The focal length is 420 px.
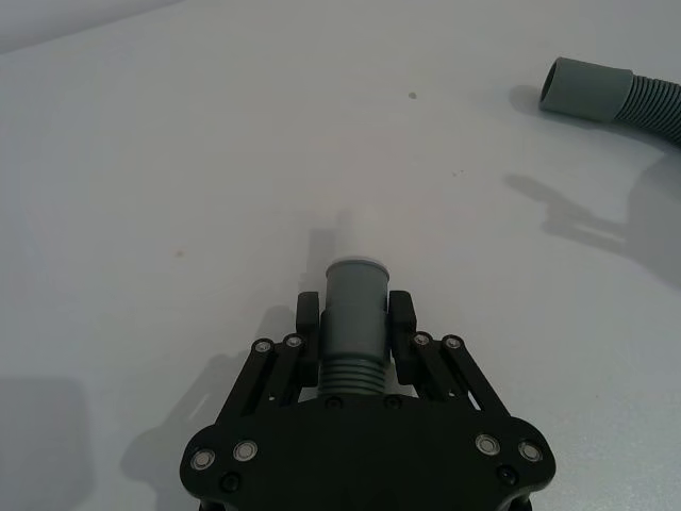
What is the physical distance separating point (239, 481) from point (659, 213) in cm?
24.8

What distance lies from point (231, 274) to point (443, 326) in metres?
0.094

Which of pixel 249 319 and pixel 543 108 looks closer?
pixel 249 319

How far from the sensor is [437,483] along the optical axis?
95 millimetres

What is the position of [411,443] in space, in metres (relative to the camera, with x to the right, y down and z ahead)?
(0.018, 0.047, 0.105)

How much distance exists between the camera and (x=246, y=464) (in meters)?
0.096

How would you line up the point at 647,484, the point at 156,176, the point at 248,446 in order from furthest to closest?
the point at 156,176
the point at 647,484
the point at 248,446

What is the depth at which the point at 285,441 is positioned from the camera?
0.104 meters

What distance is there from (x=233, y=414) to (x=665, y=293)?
0.203m

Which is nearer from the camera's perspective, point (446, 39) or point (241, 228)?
point (241, 228)

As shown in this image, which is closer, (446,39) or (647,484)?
(647,484)

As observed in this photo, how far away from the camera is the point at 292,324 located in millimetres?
177

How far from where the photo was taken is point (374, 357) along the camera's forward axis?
153 mm

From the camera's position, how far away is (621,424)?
0.518 ft

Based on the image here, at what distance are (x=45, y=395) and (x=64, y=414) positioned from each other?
1.1 centimetres

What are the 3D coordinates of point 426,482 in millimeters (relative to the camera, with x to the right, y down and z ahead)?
(20, 51, 95)

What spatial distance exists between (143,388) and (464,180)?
0.177 metres

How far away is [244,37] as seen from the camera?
281 mm

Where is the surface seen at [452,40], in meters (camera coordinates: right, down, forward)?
(0.078, -0.149, 0.287)

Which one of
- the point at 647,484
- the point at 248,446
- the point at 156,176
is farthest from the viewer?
the point at 156,176

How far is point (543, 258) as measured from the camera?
198 mm

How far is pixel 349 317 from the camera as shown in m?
0.157

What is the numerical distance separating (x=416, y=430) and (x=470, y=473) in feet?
0.054
